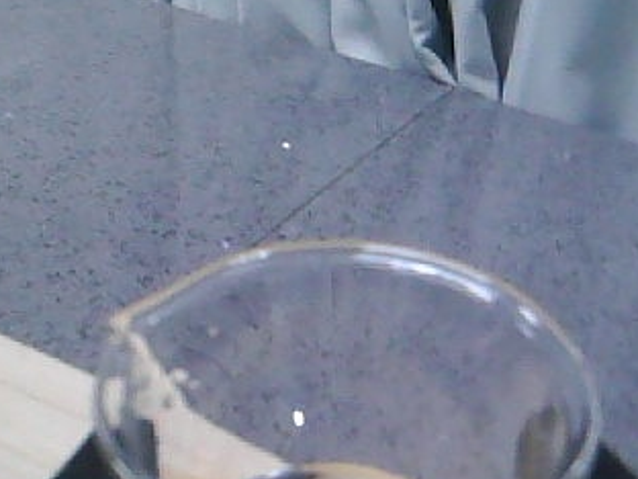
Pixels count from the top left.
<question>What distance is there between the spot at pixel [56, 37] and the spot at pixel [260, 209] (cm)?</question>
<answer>Around 21.9 centimetres, point to point.</answer>
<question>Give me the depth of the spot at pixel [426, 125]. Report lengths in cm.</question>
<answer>Roughly 53.2 centimetres from the viewpoint.</answer>
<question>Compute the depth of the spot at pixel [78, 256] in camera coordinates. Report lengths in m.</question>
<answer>The depth is 0.382 metres.</answer>
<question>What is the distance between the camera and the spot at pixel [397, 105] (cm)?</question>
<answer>Estimated at 55.2 centimetres.</answer>
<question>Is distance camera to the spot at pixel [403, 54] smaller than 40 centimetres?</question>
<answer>no</answer>
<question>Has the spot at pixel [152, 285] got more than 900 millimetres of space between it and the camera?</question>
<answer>no</answer>
